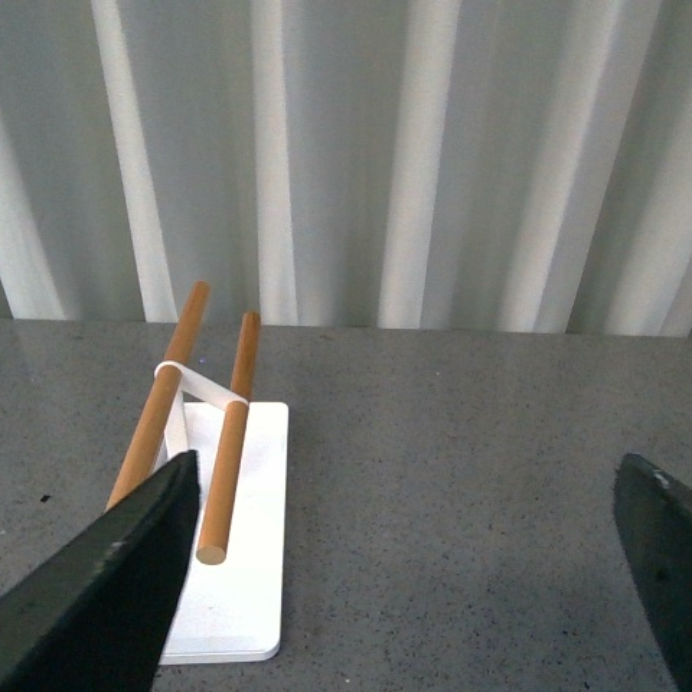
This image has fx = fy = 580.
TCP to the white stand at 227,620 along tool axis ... 155 mm
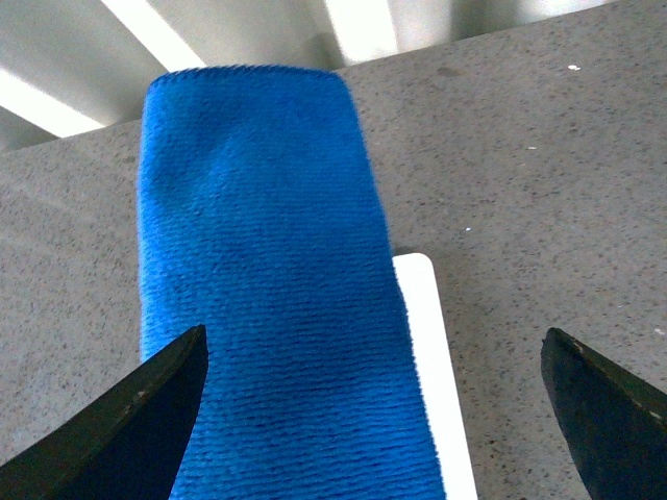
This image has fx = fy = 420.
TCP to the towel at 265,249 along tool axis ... 45 mm
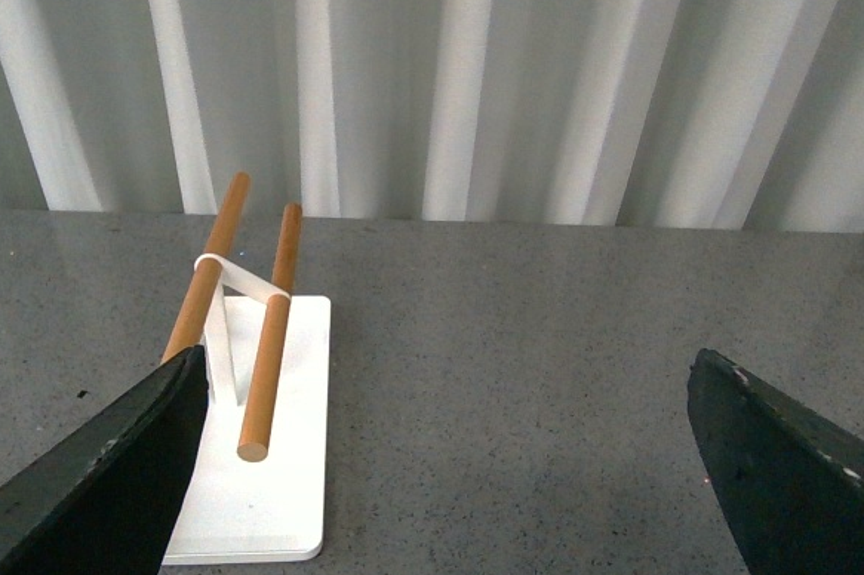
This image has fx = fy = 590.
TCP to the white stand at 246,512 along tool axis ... 162 mm
